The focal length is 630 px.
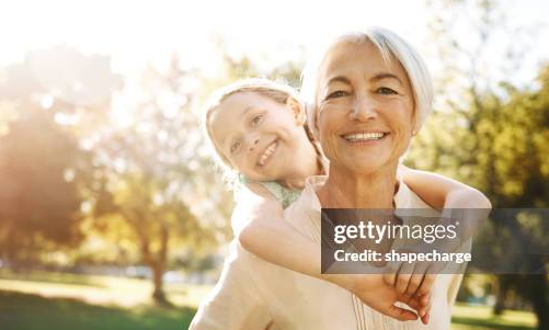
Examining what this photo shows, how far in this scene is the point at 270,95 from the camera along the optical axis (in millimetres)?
2631

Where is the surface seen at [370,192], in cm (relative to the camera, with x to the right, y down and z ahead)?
(29, 8, 190)

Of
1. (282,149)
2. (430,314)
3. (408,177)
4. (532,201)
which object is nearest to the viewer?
(430,314)

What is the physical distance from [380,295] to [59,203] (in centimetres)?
2920

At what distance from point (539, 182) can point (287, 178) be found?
1662cm

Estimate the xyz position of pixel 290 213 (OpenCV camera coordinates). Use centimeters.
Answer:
(5, 15, 191)

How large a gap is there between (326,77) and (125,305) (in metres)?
33.2

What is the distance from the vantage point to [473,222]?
1875 millimetres

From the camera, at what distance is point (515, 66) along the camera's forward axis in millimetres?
18229

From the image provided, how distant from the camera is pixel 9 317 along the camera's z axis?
2236 cm

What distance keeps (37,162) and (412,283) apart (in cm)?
2743

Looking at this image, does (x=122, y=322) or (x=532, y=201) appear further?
(x=122, y=322)

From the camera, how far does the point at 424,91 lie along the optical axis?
1741 mm

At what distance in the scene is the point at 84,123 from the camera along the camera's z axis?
95.6ft

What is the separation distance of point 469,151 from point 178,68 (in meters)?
16.3

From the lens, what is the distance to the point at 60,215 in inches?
1153

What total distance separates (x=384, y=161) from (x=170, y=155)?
1142 inches

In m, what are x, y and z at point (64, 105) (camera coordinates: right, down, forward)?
(-9.66, -2.72, 28.57)

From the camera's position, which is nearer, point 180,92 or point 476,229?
point 476,229

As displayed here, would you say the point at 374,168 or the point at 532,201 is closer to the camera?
the point at 374,168

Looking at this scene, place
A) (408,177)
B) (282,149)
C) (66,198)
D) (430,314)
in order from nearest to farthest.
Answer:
(430,314) → (408,177) → (282,149) → (66,198)

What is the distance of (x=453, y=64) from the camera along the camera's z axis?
61.3 ft

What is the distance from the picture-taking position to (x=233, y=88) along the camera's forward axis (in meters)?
2.59
